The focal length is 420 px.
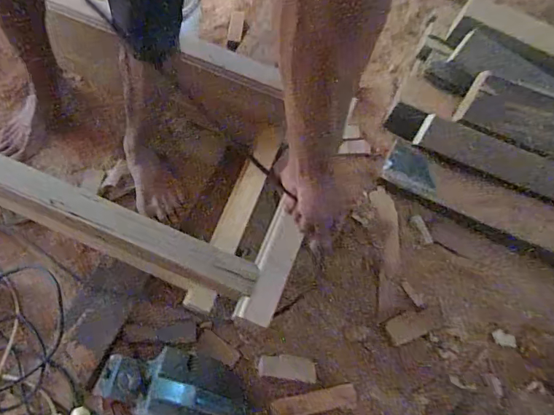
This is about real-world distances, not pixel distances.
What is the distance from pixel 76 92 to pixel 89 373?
620 mm

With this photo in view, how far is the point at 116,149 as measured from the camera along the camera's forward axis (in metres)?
0.96

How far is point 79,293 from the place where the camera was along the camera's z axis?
789 millimetres

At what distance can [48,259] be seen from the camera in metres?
0.81

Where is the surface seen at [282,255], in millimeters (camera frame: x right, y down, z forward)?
(3, 74, 664)

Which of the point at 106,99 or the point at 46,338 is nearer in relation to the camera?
the point at 46,338

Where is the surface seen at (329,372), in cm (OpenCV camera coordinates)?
(9.9, 34.0, 89.1)

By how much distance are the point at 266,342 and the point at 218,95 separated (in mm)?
519

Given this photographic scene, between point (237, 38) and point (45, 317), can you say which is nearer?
point (45, 317)

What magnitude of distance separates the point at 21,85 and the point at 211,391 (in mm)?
836

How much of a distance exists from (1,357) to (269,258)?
566 mm

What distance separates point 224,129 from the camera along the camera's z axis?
0.86 metres

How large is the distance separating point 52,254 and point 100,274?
0.11 m

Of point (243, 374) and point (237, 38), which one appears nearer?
point (243, 374)

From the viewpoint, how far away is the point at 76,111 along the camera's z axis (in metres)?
0.92

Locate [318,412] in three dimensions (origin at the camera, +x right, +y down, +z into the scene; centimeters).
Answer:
(7.6, 40.8, 85.4)

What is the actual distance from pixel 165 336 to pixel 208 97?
19.21 inches

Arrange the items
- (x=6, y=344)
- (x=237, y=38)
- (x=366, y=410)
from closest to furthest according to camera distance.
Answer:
(x=6, y=344), (x=366, y=410), (x=237, y=38)

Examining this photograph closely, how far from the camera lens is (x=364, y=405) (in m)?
0.87

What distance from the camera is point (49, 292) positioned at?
0.78 m

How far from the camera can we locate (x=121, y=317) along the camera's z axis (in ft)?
2.61

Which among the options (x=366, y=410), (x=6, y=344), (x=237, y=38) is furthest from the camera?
(x=237, y=38)

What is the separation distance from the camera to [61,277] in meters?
0.79
